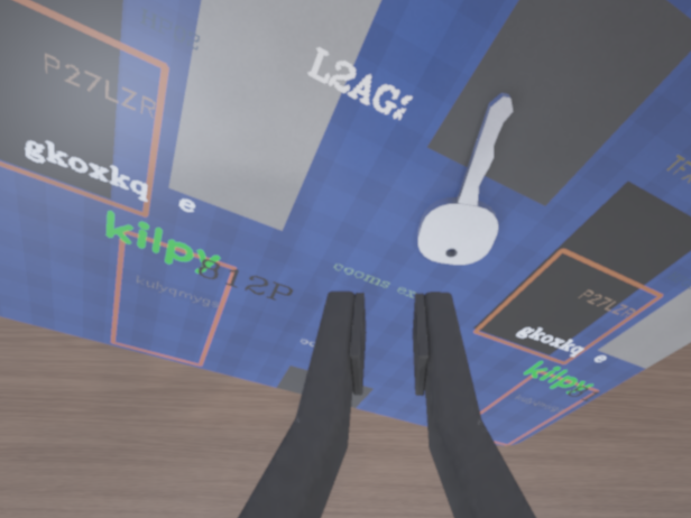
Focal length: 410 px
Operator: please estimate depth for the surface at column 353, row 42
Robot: Around 0.093 m.
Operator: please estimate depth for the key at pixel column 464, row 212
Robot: Around 0.117 m.
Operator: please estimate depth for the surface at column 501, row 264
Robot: Around 0.134 m.
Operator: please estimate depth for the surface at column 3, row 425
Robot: Around 0.251 m.
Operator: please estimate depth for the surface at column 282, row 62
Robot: Around 0.098 m.
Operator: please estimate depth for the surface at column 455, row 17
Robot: Around 0.087 m.
